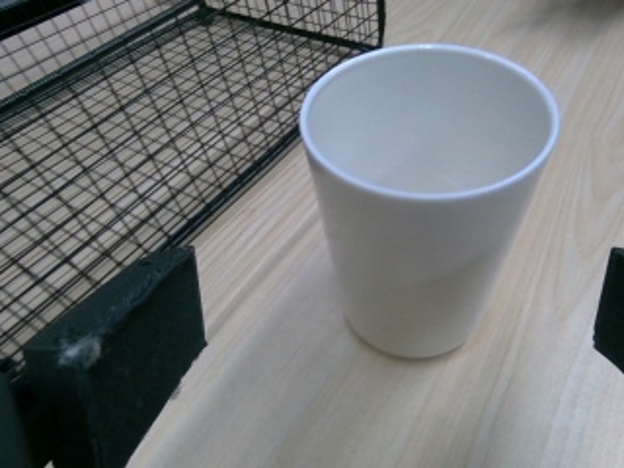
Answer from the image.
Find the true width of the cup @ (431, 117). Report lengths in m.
0.063 metres.

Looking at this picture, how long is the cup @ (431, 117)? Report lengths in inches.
4.2 inches.

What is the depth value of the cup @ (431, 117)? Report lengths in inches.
6.0 inches.

